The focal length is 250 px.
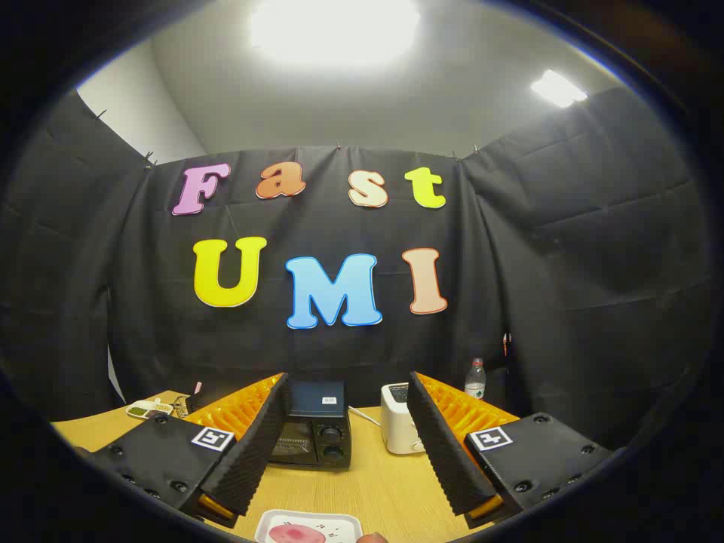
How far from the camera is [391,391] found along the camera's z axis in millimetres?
562

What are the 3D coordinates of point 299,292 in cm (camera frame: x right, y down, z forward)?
(-23.5, 9.1, 89.9)

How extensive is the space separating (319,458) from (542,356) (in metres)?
0.860

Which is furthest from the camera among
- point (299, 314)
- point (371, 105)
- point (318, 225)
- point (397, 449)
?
point (371, 105)

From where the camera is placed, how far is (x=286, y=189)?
1061 mm

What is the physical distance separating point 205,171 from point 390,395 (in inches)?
55.58

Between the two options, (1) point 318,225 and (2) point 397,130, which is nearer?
(1) point 318,225

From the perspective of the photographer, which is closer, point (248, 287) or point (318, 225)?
point (248, 287)

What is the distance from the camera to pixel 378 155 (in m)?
1.246

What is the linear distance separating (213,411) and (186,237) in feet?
3.617

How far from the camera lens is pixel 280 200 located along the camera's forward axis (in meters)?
1.030

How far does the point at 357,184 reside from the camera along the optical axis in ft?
3.758

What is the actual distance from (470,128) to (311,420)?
238.9 cm

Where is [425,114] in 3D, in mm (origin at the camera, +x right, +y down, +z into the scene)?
(538, -1507, 1609)

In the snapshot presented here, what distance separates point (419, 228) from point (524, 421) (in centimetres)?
110.0

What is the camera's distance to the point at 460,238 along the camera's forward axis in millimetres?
1114

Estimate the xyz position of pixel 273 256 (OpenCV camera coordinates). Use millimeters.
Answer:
(-350, -73, 934)

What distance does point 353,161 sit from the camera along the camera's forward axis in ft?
3.920

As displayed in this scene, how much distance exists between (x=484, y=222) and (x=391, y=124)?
1.376m

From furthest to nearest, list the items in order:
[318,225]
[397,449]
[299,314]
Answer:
1. [318,225]
2. [299,314]
3. [397,449]

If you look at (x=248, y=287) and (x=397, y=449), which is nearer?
(x=397, y=449)

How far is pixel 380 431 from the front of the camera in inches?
21.49

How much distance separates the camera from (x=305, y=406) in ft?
1.287
